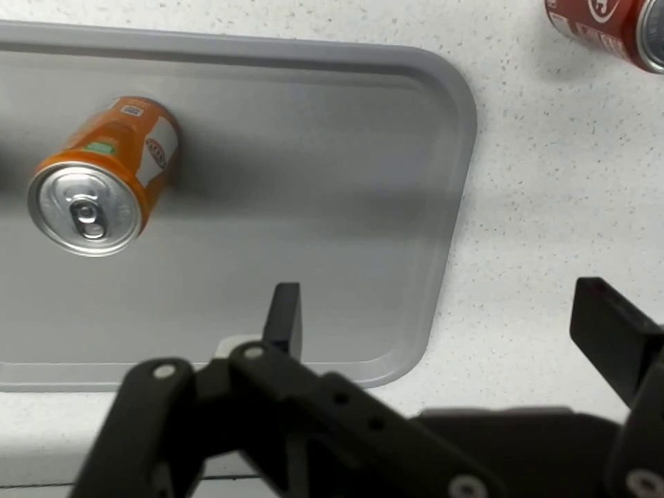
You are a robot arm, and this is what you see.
Operator: What's farther from the viewpoint: the surface at [496, 73] or the surface at [350, 371]? Reply in plain English.
Robot: Probably the surface at [350, 371].
Operator: Is distance camera to the surface at [541, 447] smaller than 20 cm?
Robot: Yep.
Operator: How far does the camera sit from the surface at [559, 272]? Reply in plain English.
Robot: 43.3 cm, roughly.
Operator: how far between the surface at [350, 371] and the surface at [34, 402]
Reply in plain English.
Robot: Close to 29.6 cm.
Operator: Estimate how far from the lens the surface at [34, 402] is. Reply in plain English.
Robot: About 47.7 cm from the camera.
Operator: For the surface at [559, 263] and the surface at [582, 290], whose distance to the camera is larger? Reply in plain English.
Robot: The surface at [559, 263] sits farther back.
